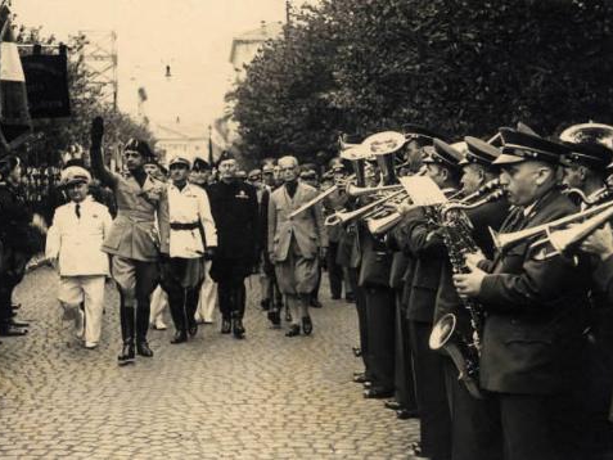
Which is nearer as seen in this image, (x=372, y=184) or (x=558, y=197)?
(x=558, y=197)

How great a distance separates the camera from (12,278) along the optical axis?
40.4 feet

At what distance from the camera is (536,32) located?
44.0 feet

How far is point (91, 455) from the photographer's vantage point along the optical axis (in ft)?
21.0

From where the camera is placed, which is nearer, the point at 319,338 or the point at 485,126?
the point at 319,338

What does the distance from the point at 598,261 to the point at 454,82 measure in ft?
35.5

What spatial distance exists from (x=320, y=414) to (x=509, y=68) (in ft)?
26.1

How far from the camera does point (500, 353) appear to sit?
461cm

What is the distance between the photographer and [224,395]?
8.39 meters

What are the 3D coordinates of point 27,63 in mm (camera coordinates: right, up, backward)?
(-3615, 2158, -12123)

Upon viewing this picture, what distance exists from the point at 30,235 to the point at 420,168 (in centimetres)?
816

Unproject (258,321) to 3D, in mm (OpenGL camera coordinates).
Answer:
(-671, -1296, -13248)

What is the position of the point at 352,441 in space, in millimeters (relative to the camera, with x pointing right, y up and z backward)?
(334, -1528, -6800)

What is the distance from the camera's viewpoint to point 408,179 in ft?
18.6

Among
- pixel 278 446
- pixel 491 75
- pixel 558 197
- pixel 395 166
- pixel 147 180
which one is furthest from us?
pixel 491 75

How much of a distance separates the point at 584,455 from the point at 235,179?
8.22m

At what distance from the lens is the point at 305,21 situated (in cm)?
2789

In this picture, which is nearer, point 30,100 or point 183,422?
point 183,422

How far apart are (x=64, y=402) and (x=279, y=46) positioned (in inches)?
942

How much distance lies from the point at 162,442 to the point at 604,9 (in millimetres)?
9468

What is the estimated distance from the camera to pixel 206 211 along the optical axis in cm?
1187

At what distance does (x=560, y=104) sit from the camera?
1387 centimetres

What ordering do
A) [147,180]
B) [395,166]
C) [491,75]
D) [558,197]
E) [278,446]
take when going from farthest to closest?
[491,75] > [147,180] > [395,166] > [278,446] > [558,197]
